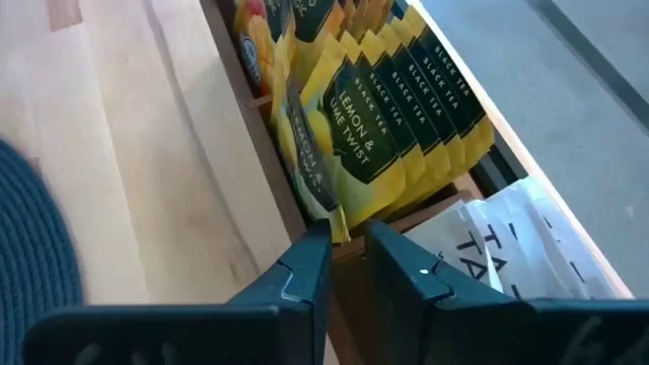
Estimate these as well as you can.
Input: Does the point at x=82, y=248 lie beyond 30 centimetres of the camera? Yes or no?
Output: no
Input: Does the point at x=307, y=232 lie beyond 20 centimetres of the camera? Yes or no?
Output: no
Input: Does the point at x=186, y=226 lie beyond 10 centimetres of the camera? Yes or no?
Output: yes
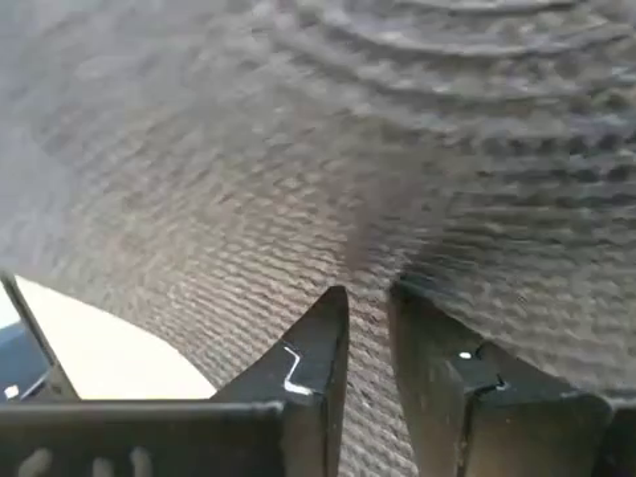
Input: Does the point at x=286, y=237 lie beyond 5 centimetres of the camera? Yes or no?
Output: yes
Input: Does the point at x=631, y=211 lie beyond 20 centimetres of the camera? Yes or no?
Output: no
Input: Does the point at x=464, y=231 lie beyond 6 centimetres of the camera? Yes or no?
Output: yes
